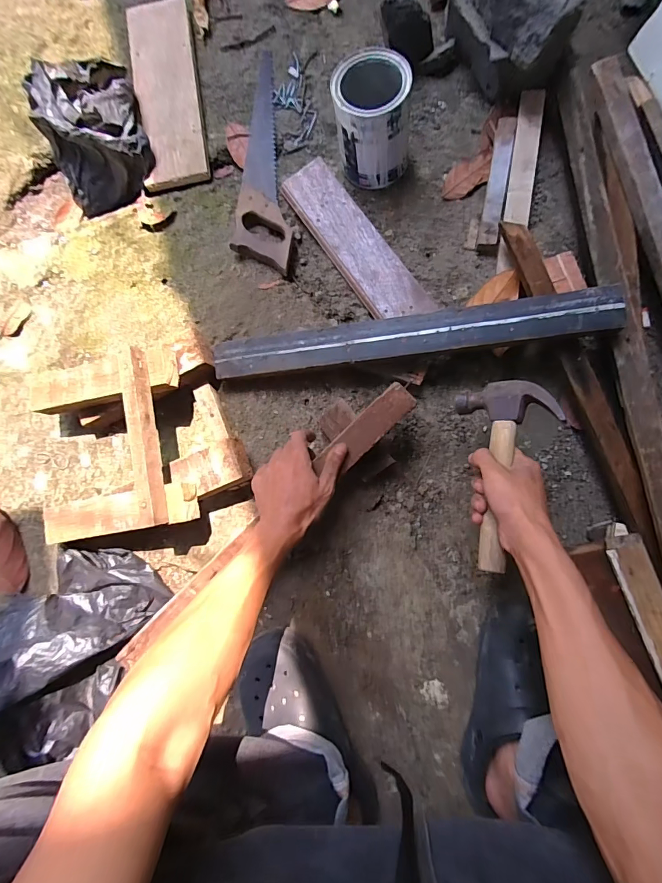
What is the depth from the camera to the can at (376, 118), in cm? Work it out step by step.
Opposite edges: (371, 47), (371, 190)
True size across the line of sight ~ 21.6 cm
Size in pixels = 190 - 47 = 143 px
Focal length ~ 400 px
Distance = focal length * true size / size in pixels = 400 * 21.6 / 143 = 60.4 cm
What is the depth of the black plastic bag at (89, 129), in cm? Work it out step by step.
Opposite edges: (40, 59), (92, 218)
True size across the line of sight ~ 27.9 cm
Size in pixels = sqrt((92 - 40)**2 + (218 - 59)**2) = 167 px
Distance = focal length * true size / size in pixels = 400 * 27.9 / 167 = 66.8 cm
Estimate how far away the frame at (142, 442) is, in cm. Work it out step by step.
Opposite edges: (43, 511), (252, 476)
True size across the line of sight ~ 30.5 cm
Size in pixels = sqrt((252 - 43)**2 + (511 - 476)**2) = 212 px
Distance = focal length * true size / size in pixels = 400 * 30.5 / 212 = 57.5 cm
